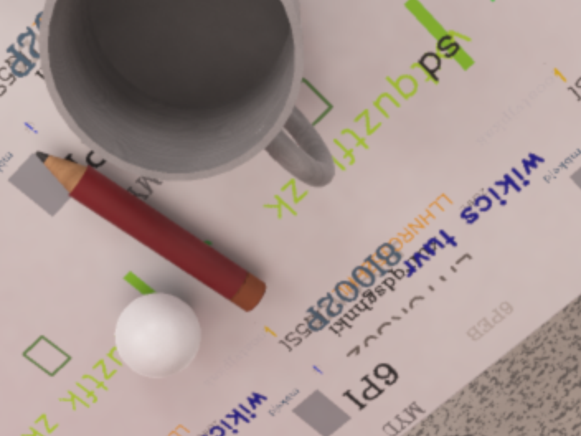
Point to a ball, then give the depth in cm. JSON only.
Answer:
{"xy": [157, 336], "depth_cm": 43.4}

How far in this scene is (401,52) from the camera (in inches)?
16.59

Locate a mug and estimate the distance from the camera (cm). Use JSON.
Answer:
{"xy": [182, 43], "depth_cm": 41.5}

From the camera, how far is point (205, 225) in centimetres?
45.3

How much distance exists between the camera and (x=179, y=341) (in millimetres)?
438

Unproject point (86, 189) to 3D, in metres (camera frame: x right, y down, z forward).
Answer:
(-0.089, -0.013, 0.428)

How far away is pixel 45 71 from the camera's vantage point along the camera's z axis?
1.101ft

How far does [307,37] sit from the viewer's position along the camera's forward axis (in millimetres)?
418

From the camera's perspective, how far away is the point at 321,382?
489 mm

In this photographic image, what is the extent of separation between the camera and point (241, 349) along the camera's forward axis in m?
0.48

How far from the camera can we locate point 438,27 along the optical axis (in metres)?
0.42

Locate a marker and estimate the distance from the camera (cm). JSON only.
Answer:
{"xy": [155, 232], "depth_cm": 43.7}
